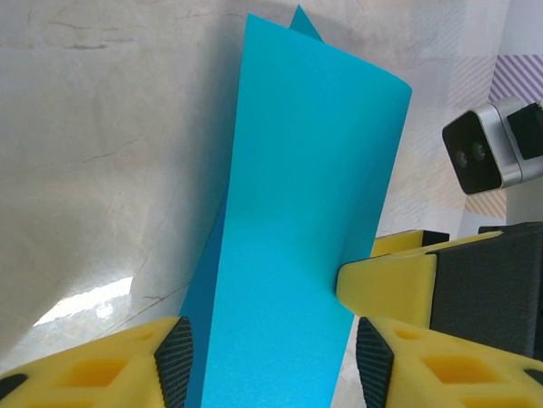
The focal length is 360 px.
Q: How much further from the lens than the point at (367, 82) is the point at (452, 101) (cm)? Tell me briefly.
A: Roughly 23.4 centimeters farther from the camera.
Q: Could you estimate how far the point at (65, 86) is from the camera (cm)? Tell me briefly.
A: 8.4 centimeters.
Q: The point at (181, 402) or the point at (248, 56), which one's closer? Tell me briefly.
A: Going with the point at (181, 402).
